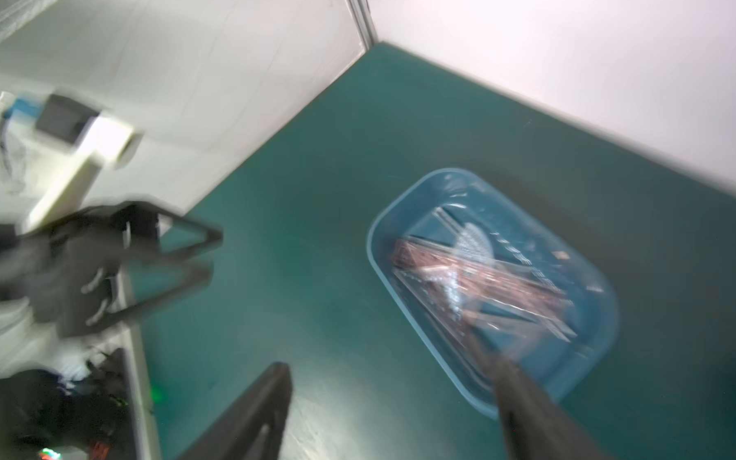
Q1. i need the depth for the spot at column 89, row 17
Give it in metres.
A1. Around 0.407 metres.

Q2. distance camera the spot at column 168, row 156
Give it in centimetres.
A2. Somewhere near 55.6 centimetres.

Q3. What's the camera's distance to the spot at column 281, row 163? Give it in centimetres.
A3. That's 59.0 centimetres.

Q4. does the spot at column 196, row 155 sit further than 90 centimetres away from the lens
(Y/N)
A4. N

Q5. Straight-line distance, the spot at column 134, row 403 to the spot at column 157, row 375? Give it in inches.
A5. About 1.6 inches, straight-line.

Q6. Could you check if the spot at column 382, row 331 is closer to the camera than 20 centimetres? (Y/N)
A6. N

